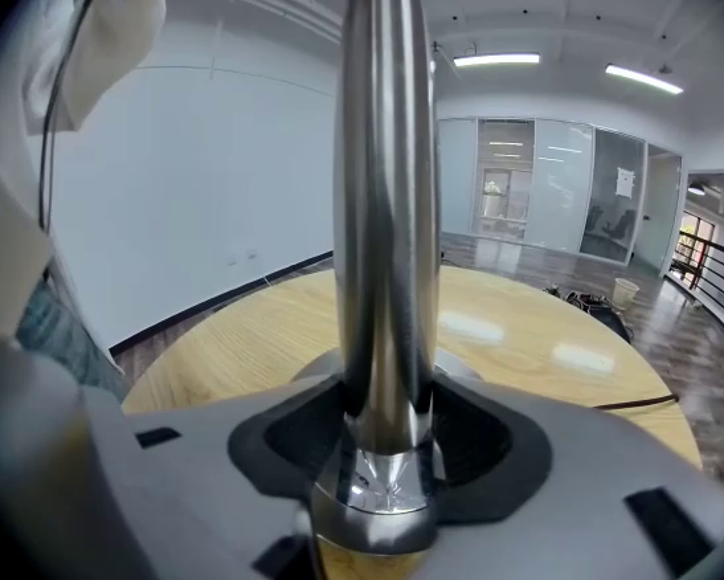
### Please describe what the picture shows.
A wide-angle view shows a shiny upright metal post rising in front of a round wooden table, with grey gripper parts in the foreground and a white-walled room with glass partitions behind.

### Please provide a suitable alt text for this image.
Wrist-camera view of a polished metal post before a round wooden table in an office-like room.

### Depth of point (273, 235) from the viewer? Roughly is fine. Reply in plain English.
That's 83 inches.

### Which is closer: the upright metal stem @ (384, 183), point (217, 143)? Reply in plain English.
The upright metal stem @ (384, 183) is closest.

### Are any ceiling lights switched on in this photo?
Yes, they are lit.

### What depth does the camera see point (396, 126) at? Roughly is fine. Reply in plain English.
Roughly 2 inches from the viewpoint.

